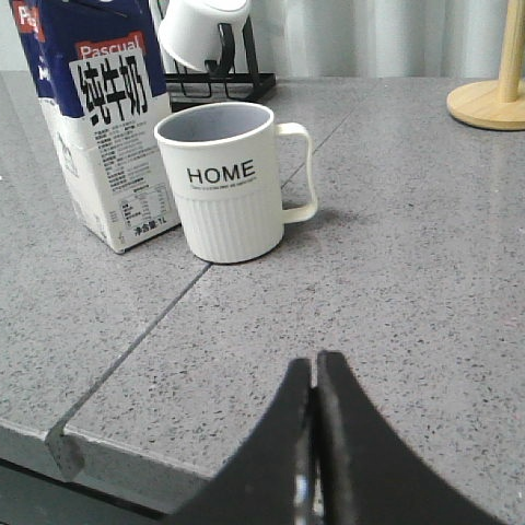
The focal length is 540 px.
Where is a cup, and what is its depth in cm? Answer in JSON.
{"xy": [230, 181], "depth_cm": 35.7}
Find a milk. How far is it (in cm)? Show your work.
Pixel: (102, 131)
Opposite edges: (50, 131), (169, 95)
Span in the image = √((169 - 50)² + (131 - 95)²) = 124 px
Physical span ≈ 9.1 cm
Depth = focal length × physical span / span in the image = 540 × 9.1 / 124 = 39.6 cm
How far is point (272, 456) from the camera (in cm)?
7.6
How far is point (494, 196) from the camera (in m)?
0.446
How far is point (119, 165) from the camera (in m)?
0.392
